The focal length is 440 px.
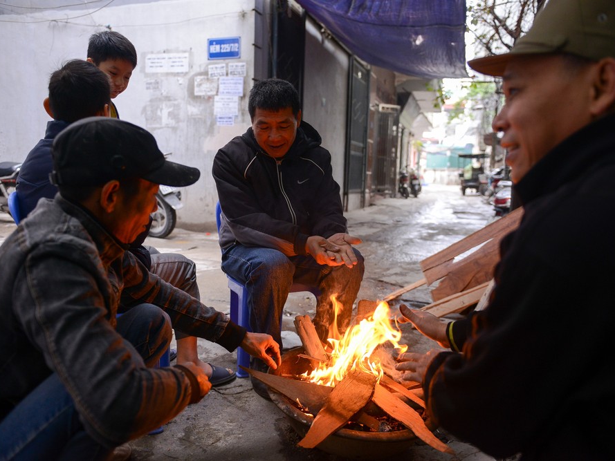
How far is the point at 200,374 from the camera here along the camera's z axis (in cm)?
146

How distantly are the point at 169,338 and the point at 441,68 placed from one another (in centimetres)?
677

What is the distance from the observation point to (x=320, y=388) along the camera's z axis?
1.94m

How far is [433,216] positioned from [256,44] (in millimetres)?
7391

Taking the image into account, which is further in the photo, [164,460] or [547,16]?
[164,460]

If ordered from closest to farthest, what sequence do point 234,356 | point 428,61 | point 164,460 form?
point 164,460, point 234,356, point 428,61

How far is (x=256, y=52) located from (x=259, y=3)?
76cm

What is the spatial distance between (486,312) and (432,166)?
2046 inches

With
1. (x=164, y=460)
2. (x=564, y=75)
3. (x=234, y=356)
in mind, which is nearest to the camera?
(x=564, y=75)

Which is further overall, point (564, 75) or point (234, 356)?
point (234, 356)

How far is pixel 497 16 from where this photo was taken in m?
6.62

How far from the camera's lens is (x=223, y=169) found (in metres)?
2.81

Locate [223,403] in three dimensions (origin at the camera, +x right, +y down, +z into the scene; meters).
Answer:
(-0.47, 0.96, 2.45)

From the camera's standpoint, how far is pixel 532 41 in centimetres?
112

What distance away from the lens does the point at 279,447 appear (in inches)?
81.6

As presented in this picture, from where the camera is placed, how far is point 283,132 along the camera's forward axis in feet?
9.21

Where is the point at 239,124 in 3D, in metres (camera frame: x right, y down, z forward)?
(-1.11, -1.72, 7.16)

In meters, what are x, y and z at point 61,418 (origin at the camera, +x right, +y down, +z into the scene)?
(-0.70, 0.53, 1.25)

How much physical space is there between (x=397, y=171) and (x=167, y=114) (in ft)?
44.4

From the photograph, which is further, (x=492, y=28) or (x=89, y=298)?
(x=492, y=28)

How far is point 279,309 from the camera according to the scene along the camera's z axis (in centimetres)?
256

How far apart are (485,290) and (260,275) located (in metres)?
1.82

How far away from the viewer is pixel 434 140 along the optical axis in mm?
58197
